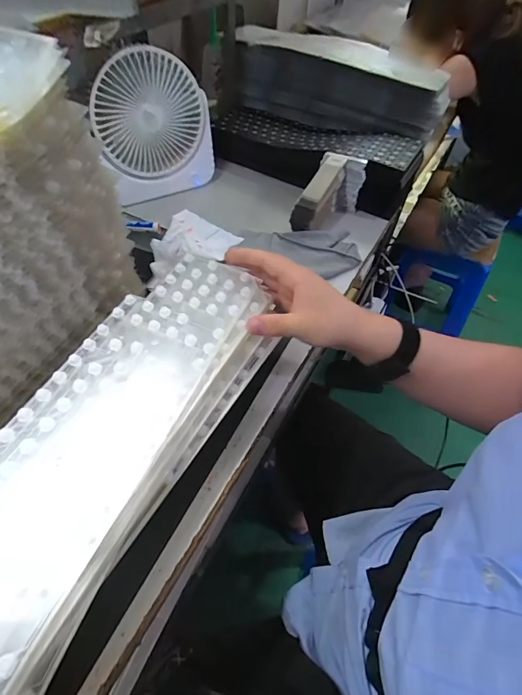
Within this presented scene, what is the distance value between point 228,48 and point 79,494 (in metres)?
0.77

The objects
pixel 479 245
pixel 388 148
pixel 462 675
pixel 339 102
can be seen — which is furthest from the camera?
pixel 479 245

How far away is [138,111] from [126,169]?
0.282 ft

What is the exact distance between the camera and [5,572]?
23.8 centimetres

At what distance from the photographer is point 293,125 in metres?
0.75

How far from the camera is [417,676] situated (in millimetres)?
244

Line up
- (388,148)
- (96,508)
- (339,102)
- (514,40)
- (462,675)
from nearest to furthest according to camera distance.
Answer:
(462,675), (96,508), (388,148), (339,102), (514,40)

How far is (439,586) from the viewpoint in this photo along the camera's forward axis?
0.27 m

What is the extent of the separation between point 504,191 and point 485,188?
5.6 cm

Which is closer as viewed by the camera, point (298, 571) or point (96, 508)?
point (96, 508)

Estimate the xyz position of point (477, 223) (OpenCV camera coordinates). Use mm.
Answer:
(669, -384, 1186)

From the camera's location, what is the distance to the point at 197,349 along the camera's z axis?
1.132ft

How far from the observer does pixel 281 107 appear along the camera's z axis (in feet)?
2.62

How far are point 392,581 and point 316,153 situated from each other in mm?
637

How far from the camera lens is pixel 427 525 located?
1.333 feet

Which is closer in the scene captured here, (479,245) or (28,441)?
(28,441)

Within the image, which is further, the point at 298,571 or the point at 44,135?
the point at 298,571

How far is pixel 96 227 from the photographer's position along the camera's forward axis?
0.37m

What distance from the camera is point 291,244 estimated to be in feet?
1.91

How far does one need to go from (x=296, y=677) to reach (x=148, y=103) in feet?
2.40

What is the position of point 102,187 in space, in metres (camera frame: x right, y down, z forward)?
(-0.148, -0.149, 0.358)

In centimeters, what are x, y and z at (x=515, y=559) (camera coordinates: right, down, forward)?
(14.6, 12.1, 22.0)

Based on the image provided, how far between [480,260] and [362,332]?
1.15 m
